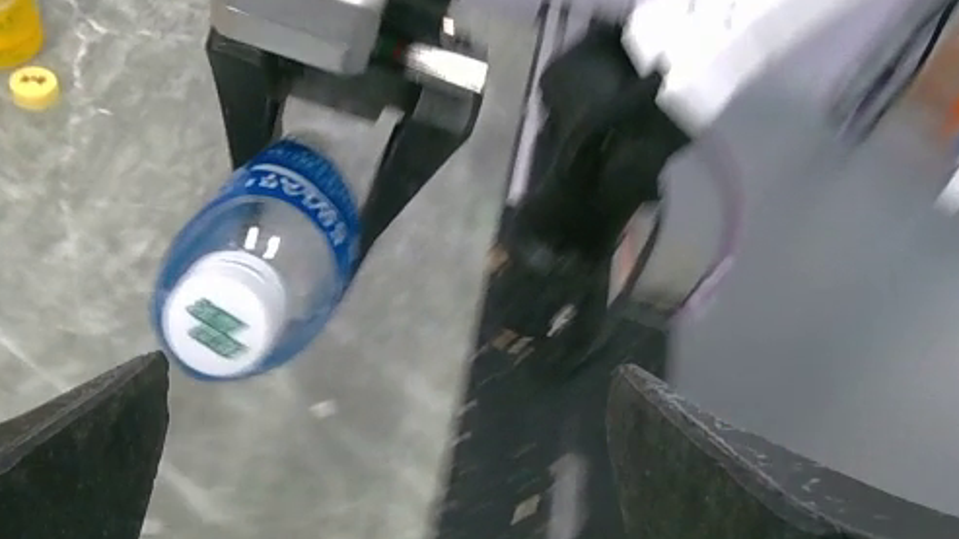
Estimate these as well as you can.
Question: Would someone who claims the white cap seen at (222,314) lies right of the image centre be mistaken?
Answer: yes

Question: With x increasing rightward, is the step dx from the image centre to the white cap seen at (222,314) positive?
Answer: no

